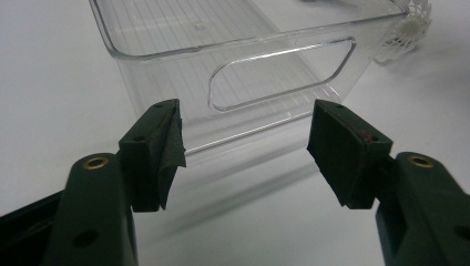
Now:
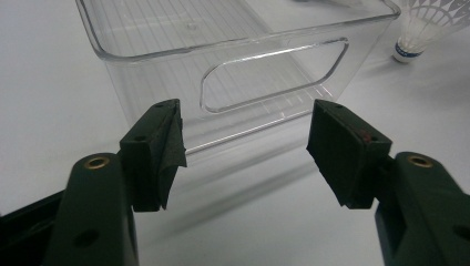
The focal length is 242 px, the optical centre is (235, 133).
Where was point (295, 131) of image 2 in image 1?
[301, 130]
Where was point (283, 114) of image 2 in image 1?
[289, 114]
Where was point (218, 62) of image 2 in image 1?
[226, 61]
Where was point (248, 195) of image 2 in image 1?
[254, 193]
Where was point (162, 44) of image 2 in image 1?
[170, 44]
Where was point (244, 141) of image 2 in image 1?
[250, 140]
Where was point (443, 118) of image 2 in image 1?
[453, 118]
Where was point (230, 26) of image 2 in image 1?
[237, 26]
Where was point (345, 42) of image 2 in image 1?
[352, 42]
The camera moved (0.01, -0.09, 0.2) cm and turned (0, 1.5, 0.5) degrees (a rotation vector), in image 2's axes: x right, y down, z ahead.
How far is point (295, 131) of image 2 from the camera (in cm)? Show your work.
Same point in image 1: (301, 130)
Lens distortion: small
Corrected for the turn = (301, 130) rotated by (0, -1.5, -0.5) degrees = (294, 129)
Disparity in y = 129 - 131 = -2 px, too small to triangulate
Depth ≈ 17.9 cm
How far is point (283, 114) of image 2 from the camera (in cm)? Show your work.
Same point in image 1: (289, 114)
Lens distortion: small
Corrected for the turn = (289, 114) rotated by (0, -1.5, -0.5) degrees = (282, 114)
Disparity in x = 282 - 283 = -1 px, too small to triangulate
Depth ≈ 18.5 cm
